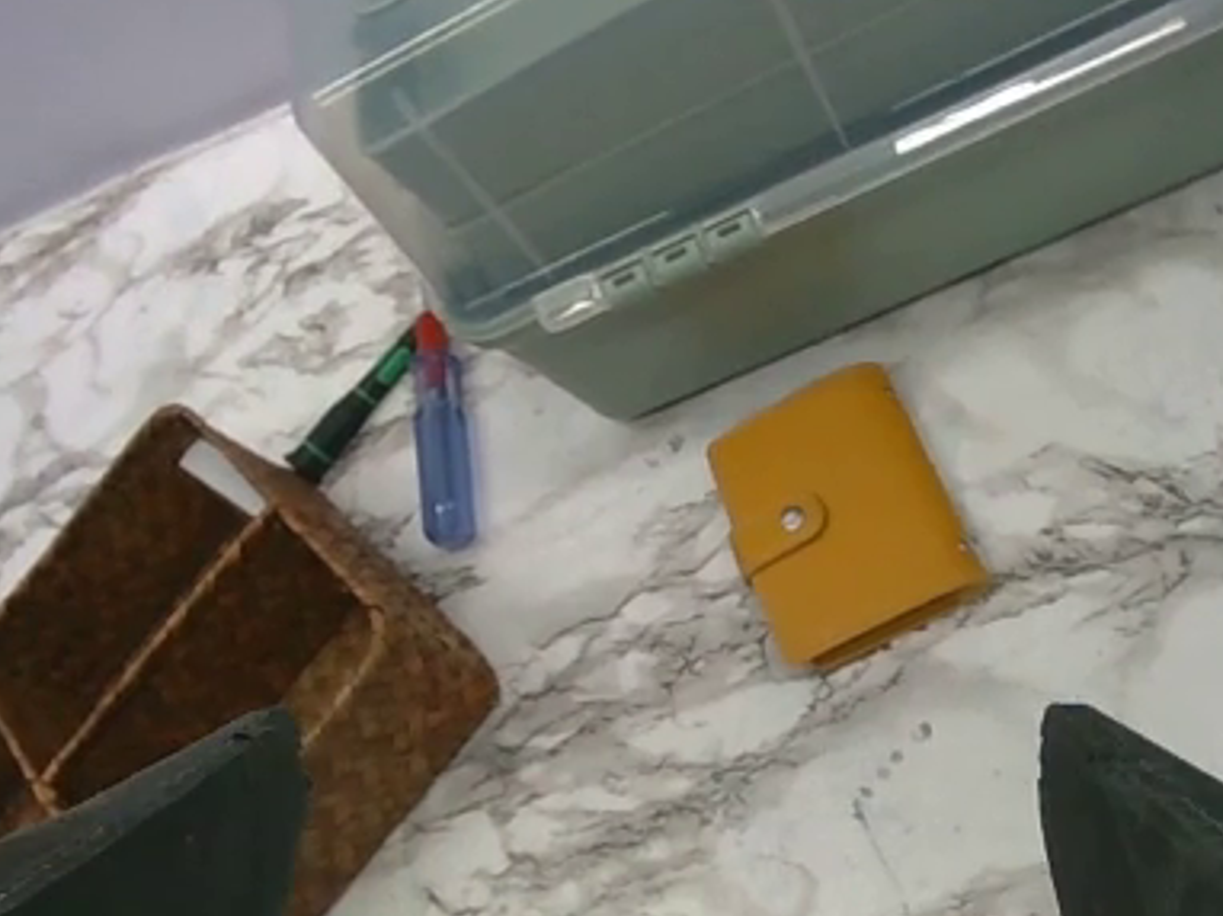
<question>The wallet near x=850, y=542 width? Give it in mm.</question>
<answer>approximately 81 millimetres</answer>
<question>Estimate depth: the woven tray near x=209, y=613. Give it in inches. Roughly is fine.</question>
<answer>approximately 20 inches</answer>
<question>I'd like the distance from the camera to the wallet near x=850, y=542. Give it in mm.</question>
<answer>approximately 467 millimetres</answer>
